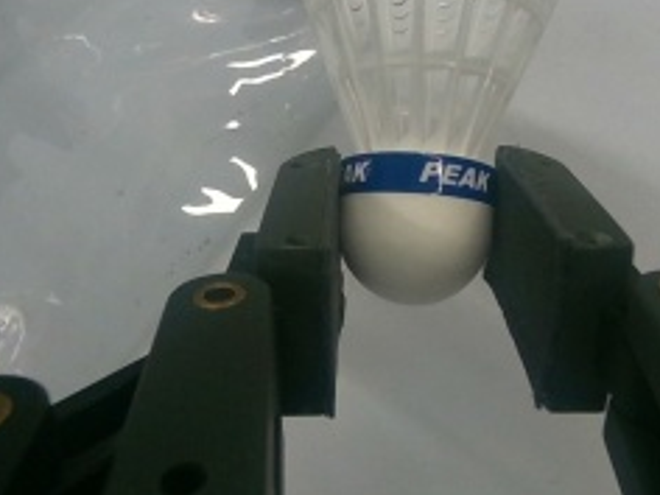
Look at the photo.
In this image, the depth of the shuttlecock at (418, 88) is roughly 95 millimeters.
Of the two, the spot at pixel (314, 434) and the spot at pixel (387, 258), the farther is the spot at pixel (314, 434).
Of the spot at pixel (269, 292) and the spot at pixel (650, 163), the camera is farther from the spot at pixel (650, 163).
Judging by eye, the spot at pixel (569, 71) is 164 millimeters from the camera.
When the spot at pixel (331, 474) and the spot at pixel (255, 275) are compared by distance to the camera, the closer is the spot at pixel (255, 275).
